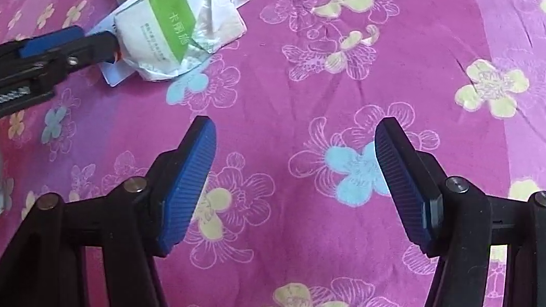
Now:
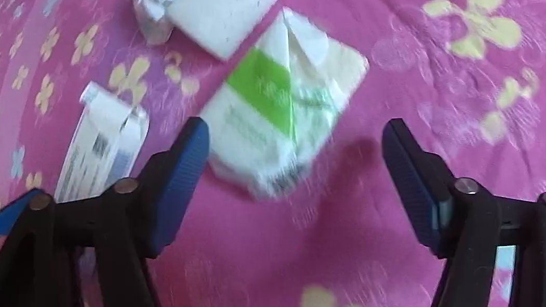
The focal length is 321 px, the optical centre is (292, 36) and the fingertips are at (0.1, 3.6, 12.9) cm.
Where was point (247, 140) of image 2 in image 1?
[151, 52]
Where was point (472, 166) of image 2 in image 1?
[315, 87]
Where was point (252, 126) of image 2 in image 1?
[157, 44]
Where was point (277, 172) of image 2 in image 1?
[165, 77]
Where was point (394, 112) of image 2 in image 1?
[266, 49]
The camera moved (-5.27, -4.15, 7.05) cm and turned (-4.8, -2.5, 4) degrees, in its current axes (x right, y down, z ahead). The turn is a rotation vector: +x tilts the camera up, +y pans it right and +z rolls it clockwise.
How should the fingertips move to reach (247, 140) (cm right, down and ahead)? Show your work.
Match in image 1: (151, 52)
Lens distortion: small
Corrected for the turn = (151, 52) rotated by (4.8, 2.5, -4) degrees = (168, 34)
Disparity in y = 34 − 140 = -106 px
Pixels from centre = 34 − 36 = -2 px
Depth = (focal length × move down − pixels from centre × move ahead) ÷ disparity = (321 × (-4.15) − (-2) × 7.05) ÷ (-106) = (-1332.15 − (-14.1)) ÷ (-106) = -1318.05 ÷ (-106) = 12.4 cm
Right of the camera ≈ -1.8 cm
Down from the camera ≈ 4.3 cm
From the fingertips = (right, down, depth) − fingertips = (-1.8, 4.3, 12.4) − (0.1, 3.6, 12.9) = (-1.9, 0.7, -0.5) cm
Would closing now pinch that exact spot? yes
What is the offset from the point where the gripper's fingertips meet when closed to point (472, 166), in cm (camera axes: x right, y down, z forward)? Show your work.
Match in image 1: (315, 87)
Lens distortion: too large to triangulate
Depth by eye ≈ 11.0 cm
Right of the camera ≈ 7.5 cm
Down from the camera ≈ 5.4 cm
From the fingertips = (right, down, depth) − fingertips = (7.5, 5.4, 11.0) − (0.1, 3.6, 12.9) = (7.4, 1.8, -1.9) cm
Would closing now pinch that exact spot? no
